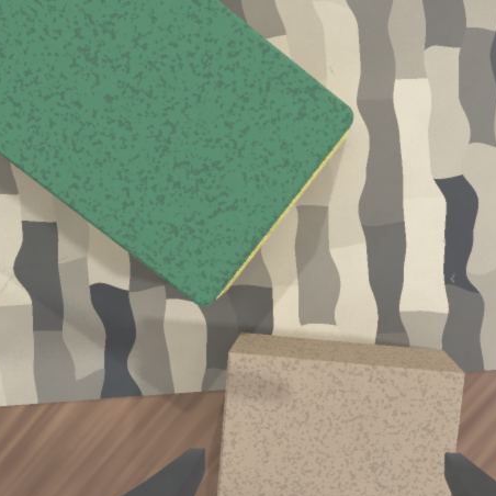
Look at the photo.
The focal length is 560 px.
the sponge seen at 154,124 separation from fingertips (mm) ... 104
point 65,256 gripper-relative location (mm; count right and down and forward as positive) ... -90, -45, 63
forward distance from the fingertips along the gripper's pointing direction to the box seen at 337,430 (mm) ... 35
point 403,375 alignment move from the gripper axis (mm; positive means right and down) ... 23, -11
